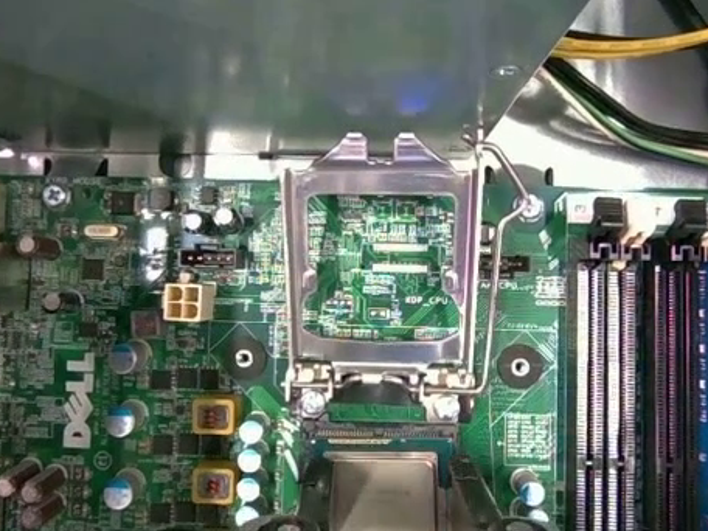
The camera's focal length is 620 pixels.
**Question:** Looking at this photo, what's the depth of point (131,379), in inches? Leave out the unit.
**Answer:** 6.7

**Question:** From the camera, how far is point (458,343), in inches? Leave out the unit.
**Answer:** 6.4

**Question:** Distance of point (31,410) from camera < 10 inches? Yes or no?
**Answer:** Yes

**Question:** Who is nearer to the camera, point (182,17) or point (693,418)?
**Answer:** point (182,17)

